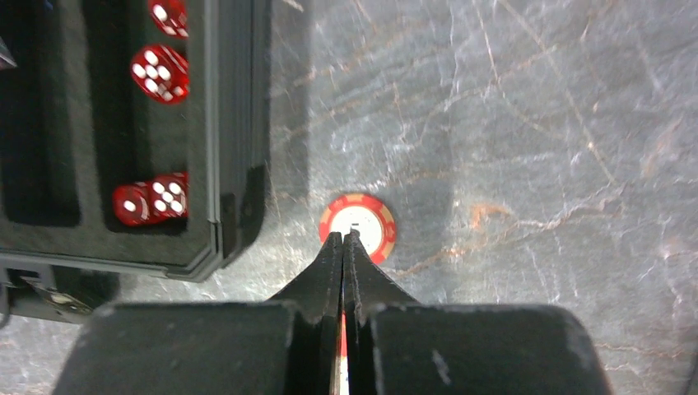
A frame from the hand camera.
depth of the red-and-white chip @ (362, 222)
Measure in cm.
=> 18.0
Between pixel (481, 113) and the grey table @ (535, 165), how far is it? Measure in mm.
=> 35
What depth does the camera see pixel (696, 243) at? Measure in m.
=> 0.157
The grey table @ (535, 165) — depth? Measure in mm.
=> 164
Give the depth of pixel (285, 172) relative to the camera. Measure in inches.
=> 7.4
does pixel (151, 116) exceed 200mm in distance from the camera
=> No
